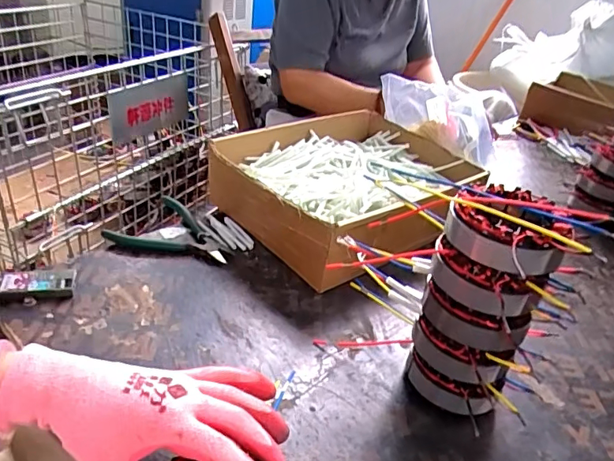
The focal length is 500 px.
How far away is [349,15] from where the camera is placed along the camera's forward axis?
995 millimetres

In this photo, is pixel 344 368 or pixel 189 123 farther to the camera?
pixel 189 123

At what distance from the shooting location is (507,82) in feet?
4.77

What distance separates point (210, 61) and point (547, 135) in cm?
84.2

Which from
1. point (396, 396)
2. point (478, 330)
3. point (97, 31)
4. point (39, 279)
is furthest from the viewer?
point (97, 31)

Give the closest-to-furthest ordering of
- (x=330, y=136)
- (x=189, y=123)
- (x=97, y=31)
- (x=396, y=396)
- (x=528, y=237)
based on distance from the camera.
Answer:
(x=528, y=237) → (x=396, y=396) → (x=330, y=136) → (x=189, y=123) → (x=97, y=31)

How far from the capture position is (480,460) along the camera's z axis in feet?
1.35

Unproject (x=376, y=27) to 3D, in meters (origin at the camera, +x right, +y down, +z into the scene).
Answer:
(0.147, -0.429, 1.054)

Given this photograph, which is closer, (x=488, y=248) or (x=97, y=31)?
(x=488, y=248)

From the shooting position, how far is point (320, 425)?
0.42 meters

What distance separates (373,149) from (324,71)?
14.07 inches

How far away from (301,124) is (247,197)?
177mm

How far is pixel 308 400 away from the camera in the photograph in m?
0.44

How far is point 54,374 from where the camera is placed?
0.32 meters

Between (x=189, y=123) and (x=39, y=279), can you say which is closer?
(x=39, y=279)

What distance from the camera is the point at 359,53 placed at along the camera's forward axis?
1.03 m

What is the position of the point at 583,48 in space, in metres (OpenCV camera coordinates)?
(0.709, -0.466, 1.279)

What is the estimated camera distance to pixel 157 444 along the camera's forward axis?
0.31 m

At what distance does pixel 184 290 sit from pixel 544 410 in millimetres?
373

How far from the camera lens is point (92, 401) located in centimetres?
31.0

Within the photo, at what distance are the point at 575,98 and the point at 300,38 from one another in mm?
616

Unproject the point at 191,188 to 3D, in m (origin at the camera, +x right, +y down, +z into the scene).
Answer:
(-0.322, -0.118, 1.391)

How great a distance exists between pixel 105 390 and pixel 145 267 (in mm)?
253
